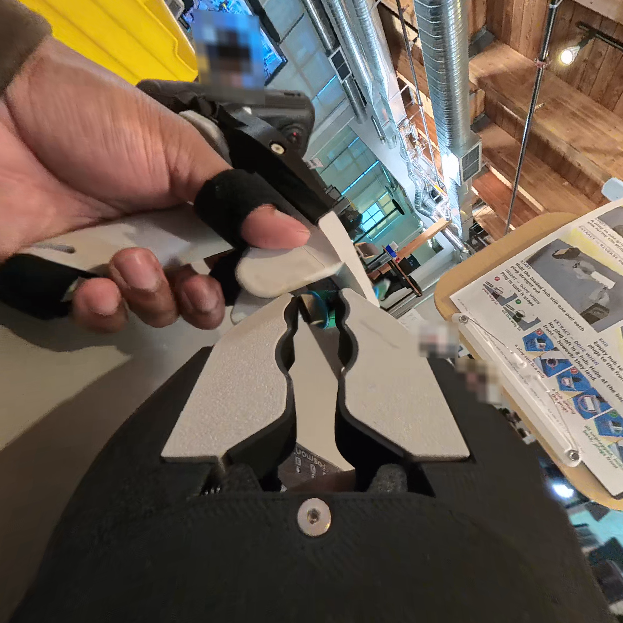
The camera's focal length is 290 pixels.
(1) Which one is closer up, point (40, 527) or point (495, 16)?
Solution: point (40, 527)
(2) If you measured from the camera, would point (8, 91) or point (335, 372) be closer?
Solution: point (8, 91)
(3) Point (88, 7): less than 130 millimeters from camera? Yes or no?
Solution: No.
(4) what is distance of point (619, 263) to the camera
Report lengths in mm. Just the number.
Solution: 369
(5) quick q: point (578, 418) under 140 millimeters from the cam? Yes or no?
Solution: No.
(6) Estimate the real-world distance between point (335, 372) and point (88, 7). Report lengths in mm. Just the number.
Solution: 401
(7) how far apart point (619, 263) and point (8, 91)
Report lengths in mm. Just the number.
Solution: 566
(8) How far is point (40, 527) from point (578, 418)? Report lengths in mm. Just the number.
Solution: 476
